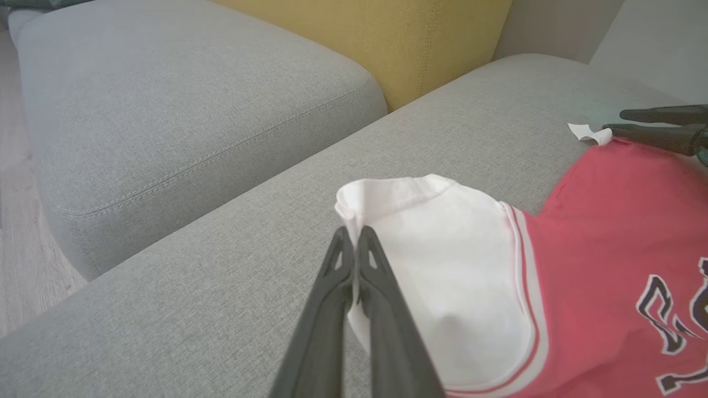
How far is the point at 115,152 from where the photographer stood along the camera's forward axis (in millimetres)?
325

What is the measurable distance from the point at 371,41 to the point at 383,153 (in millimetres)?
360

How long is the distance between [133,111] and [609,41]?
1.077m

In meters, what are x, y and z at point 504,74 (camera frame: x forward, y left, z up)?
(0.431, -0.244, 0.222)

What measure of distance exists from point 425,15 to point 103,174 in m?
0.521

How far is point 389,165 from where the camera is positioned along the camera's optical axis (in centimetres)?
27.1

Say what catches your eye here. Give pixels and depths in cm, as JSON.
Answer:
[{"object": "yellow cushion", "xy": [398, 38], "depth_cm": 48.8}]

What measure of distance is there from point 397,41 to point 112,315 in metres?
0.555

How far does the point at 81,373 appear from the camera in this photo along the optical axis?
0.156m

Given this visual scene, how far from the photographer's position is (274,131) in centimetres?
39.5

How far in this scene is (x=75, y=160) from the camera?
1.054 feet

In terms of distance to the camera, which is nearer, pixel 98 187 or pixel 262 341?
pixel 262 341

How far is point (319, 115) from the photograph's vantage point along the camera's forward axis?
433 mm

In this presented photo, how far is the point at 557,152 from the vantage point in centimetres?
27.7

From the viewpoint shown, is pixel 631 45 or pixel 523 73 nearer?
pixel 523 73

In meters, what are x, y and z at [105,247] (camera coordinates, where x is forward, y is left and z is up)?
(0.305, 0.291, -0.043)

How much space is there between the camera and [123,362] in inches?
6.27

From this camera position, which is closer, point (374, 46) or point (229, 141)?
point (229, 141)
